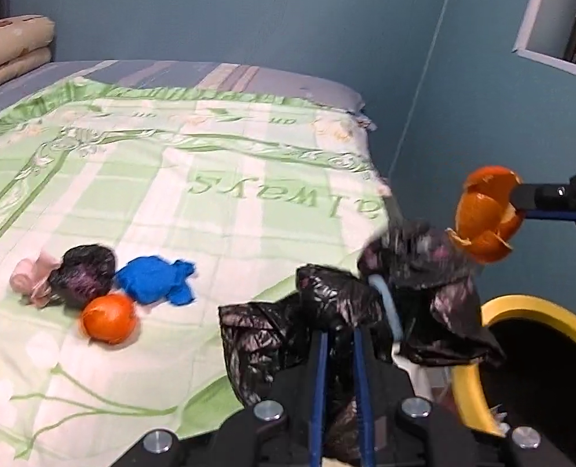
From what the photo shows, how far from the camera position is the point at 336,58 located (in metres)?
1.583

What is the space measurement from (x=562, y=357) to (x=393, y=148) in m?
1.602

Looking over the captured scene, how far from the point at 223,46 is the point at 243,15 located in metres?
0.182

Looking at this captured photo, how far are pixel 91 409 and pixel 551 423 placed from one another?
550 millimetres

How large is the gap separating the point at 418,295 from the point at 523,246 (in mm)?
730

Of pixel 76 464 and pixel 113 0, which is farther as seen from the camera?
pixel 113 0

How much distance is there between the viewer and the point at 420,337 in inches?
4.77

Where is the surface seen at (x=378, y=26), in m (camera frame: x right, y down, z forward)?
(0.399, -1.001, 1.465)

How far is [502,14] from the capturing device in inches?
32.93

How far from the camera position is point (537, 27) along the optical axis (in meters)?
0.696

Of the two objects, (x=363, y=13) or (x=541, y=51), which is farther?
(x=363, y=13)

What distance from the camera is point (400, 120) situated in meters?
1.720

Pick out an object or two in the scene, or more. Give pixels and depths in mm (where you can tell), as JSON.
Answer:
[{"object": "pink scrap", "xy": [29, 278]}, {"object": "black bag", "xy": [336, 305], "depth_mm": 111}, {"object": "dark wad", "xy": [84, 274], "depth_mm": 337}, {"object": "quilt", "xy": [221, 161], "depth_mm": 665}, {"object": "blue wad", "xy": [154, 279], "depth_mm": 373}]

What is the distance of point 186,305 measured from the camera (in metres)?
0.385

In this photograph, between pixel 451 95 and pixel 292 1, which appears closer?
pixel 451 95

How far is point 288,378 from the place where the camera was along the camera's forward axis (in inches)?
3.55

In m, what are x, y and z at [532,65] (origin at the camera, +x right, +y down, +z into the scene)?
(0.607, -0.451, 0.684)

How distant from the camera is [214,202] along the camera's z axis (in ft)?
1.841
